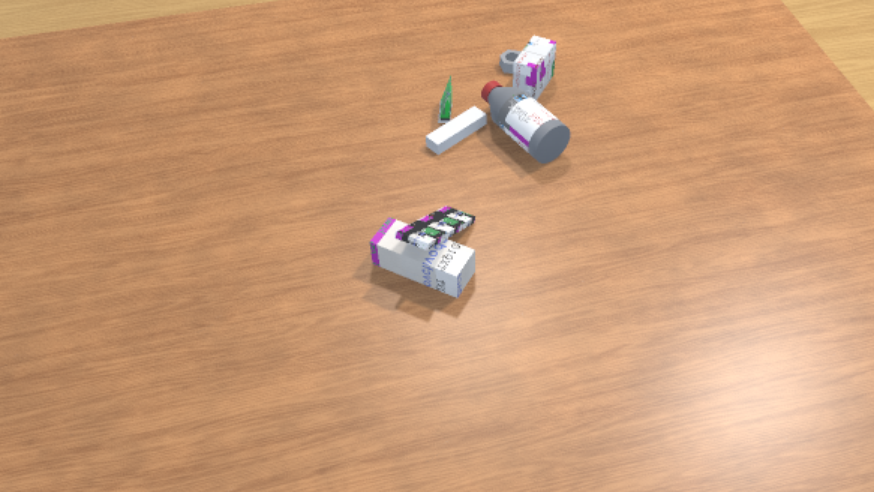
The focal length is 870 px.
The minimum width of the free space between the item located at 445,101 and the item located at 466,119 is 0.012 m.
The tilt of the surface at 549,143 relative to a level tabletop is 89°.
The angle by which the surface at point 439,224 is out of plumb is 60°.
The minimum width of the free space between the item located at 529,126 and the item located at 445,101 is 0.041 m.
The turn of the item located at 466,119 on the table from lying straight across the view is 42°.
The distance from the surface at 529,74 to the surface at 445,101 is 0.121 m.
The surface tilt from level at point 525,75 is 90°.
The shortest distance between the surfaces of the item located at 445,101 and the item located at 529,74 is 0.085 m.
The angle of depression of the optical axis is 49°.
